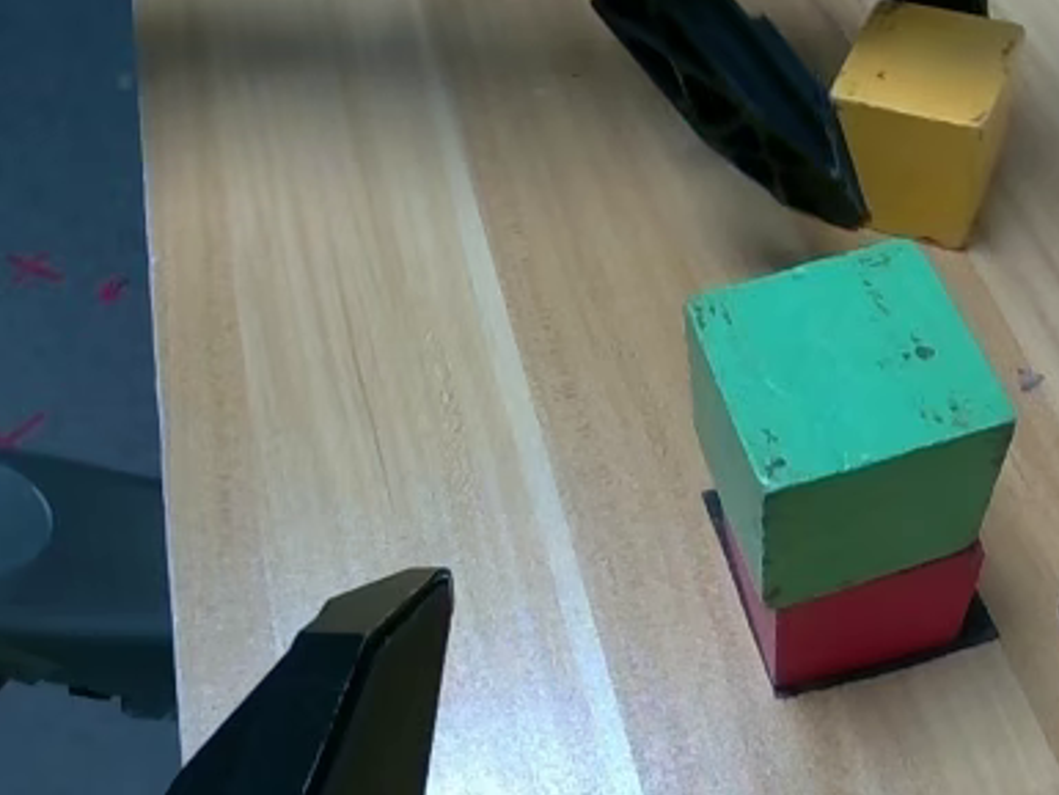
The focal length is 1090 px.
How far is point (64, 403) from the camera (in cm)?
134.2
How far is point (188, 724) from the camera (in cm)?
22.9
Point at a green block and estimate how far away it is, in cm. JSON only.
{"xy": [851, 400], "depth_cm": 16.4}
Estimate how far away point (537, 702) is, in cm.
22.6
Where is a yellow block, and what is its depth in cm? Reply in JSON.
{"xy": [922, 89], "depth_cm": 25.3}
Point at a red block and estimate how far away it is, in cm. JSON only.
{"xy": [898, 614], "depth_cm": 20.4}
